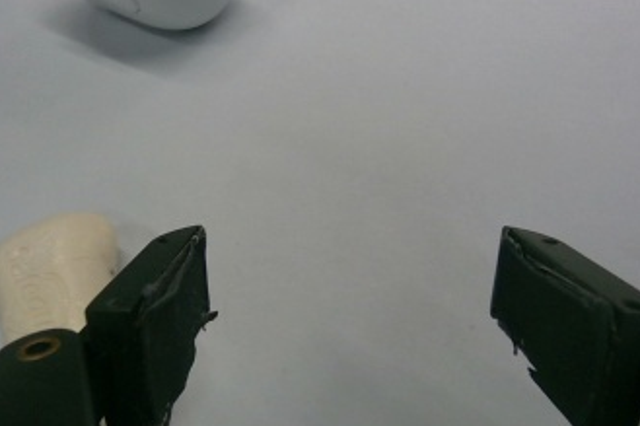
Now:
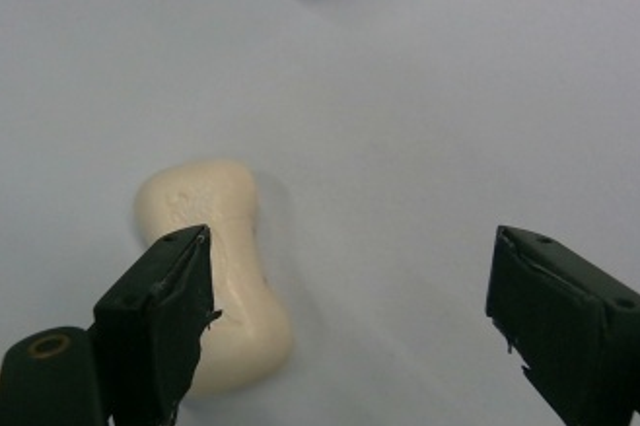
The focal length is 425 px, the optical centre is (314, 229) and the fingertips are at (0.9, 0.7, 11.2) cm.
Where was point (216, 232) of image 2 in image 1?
[58, 274]
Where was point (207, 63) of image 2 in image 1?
[70, 140]
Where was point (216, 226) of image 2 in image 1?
[59, 268]
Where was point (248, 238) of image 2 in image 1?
[97, 277]
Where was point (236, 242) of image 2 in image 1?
[80, 282]
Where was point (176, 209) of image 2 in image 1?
[16, 263]
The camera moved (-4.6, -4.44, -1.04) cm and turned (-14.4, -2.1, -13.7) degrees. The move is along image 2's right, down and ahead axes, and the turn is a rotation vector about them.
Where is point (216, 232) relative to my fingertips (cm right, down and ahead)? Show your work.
Match in image 1: (58, 274)
Lens distortion: small
Without the rotation = (58, 274) rotated by (14.4, 2.1, 13.7) degrees = (83, 107)
Disparity in x = 83 − 216 = -133 px
Pixels from centre = 83 − 314 = -231 px
Depth = (focal length × move right − pixels from centre × move ahead) / disparity = (425 × (-4.6) − (-231) × (-1.04)) / (-133) = (-1955 − 240.24) / (-133) = -2195.24 / (-133) = 16.5 cm
Right of the camera = (x − centre x) × depth / focal length = (216 − 314) × 16.5 / 425 = -3.8 cm
Down from the camera = (y − centre y) × depth / focal length = (232 − 229) × 16.5 / 425 = 0.1 cm
From the fingertips = (right, down, depth) − fingertips = (-3.8, 0.1, 16.5) − (0.9, 0.7, 11.2) = (-4.7, -0.6, 5.3) cm
Between the fingers? no
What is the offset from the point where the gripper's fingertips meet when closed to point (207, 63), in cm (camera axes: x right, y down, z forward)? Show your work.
Match in image 1: (70, 140)
Lens distortion: small
Without the rotation = (70, 140) rotated by (14.4, 2.1, 13.7) degrees = (109, -37)
Disparity in y = -37 − 63 = -100 px
Pixels from centre = -37 − 229 = -266 px
Depth = (focal length × move down − pixels from centre × move ahead) / disparity = (425 × (-4.44) − (-266) × (-1.04)) / (-100) = (-1887 − 276.64) / (-100) = -2163.64 / (-100) = 21.6 cm
Right of the camera = (x − centre x) × depth / focal length = (207 − 314) × 21.6 / 425 = -5.4 cm
Down from the camera = (y − centre y) × depth / focal length = (63 − 229) × 21.6 / 425 = -8.4 cm
From the fingertips = (right, down, depth) − fingertips = (-5.4, -8.4, 21.6) − (0.9, 0.7, 11.2) = (-6.3, -9.1, 10.4) cm
Between the fingers? no
